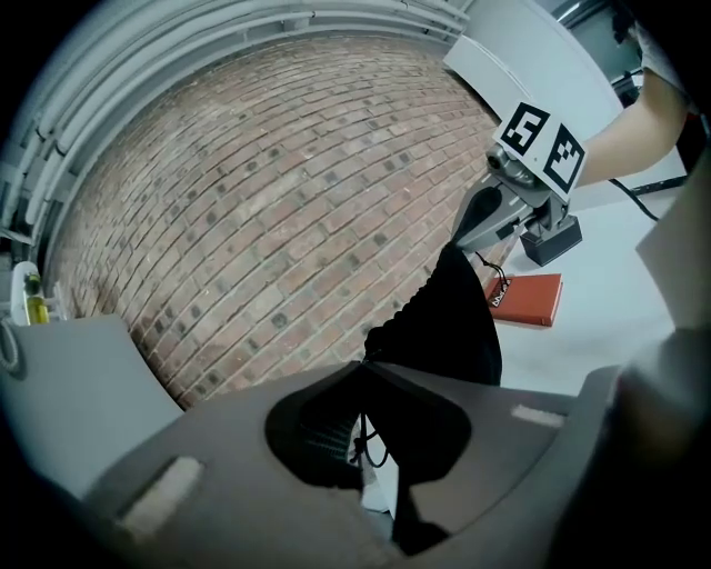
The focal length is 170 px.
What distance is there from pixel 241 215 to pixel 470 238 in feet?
1.69

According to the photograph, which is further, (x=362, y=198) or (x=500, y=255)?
(x=500, y=255)

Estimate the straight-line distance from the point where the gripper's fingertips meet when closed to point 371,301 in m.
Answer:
0.36

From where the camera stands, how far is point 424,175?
52.2cm

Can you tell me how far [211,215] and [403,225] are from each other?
0.57m

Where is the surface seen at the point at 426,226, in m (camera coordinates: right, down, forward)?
(0.225, -0.182, 0.519)

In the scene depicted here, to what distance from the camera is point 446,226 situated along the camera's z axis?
0.54 metres

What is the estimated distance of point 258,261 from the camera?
399 millimetres

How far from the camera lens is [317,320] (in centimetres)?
43.6

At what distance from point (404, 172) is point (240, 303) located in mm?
646

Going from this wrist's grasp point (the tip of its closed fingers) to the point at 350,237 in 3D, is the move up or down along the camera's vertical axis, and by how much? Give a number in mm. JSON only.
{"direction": "up", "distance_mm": 176}

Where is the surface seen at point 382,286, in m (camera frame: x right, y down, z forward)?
(0.071, 0.015, 0.481)

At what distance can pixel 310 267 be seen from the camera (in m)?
0.43

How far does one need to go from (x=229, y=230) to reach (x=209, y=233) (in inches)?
2.51

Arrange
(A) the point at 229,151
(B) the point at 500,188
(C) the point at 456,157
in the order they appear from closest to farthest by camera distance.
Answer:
(B) the point at 500,188
(A) the point at 229,151
(C) the point at 456,157

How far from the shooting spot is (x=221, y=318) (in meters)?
0.37

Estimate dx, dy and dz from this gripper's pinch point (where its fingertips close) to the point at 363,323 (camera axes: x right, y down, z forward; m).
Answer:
(0.008, 0.069, 0.357)

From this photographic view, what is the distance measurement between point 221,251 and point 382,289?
46.2 centimetres

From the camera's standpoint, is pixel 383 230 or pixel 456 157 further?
pixel 456 157

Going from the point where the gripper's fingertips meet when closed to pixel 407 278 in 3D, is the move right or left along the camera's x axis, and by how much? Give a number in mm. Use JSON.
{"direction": "right", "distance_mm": 142}

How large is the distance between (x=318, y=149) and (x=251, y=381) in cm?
71.8

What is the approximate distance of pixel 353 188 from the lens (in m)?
0.46

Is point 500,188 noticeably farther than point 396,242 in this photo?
No

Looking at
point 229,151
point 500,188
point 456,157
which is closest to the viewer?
point 500,188

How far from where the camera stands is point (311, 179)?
0.43m

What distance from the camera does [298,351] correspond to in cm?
42.2

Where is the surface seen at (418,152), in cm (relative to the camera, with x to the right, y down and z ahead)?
(22.4, -48.0, 51.7)
